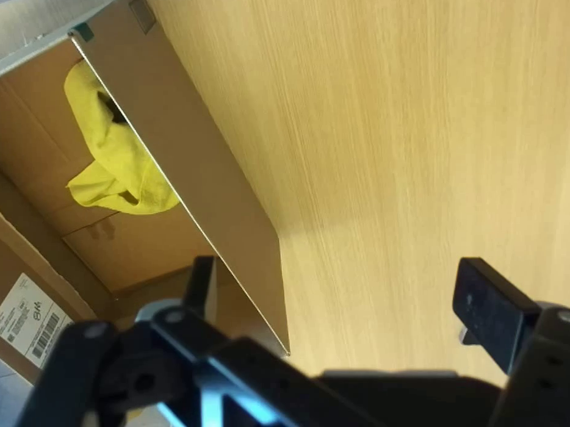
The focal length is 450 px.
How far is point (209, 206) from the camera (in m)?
0.535
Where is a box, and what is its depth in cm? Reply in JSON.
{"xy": [209, 183], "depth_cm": 56.4}
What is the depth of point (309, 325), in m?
0.965
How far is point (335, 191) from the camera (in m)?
0.771
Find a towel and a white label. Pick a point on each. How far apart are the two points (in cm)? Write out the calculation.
Towel: pixel (123, 165), depth: about 66.6 cm
White label: pixel (30, 319), depth: about 66.4 cm
Offset across the image: about 26.7 cm
Depth offset = 66.6 - 66.4 = 0.2 cm
Straight-line distance = sqrt(offset across the image^2 + depth offset^2) = sqrt(26.7^2 + 0.2^2) = 26.7 cm
